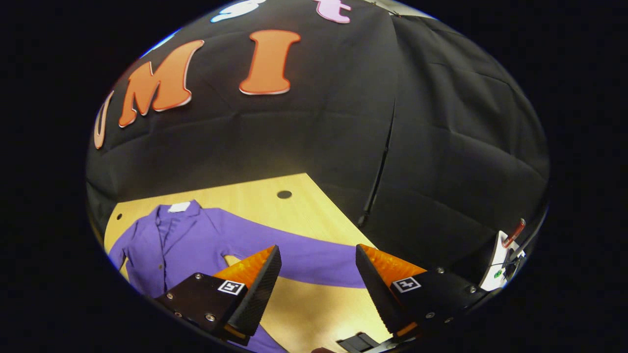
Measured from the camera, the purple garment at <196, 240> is 0.316 meters away.
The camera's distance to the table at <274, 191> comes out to 0.601 meters.
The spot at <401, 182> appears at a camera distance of 0.713 meters.
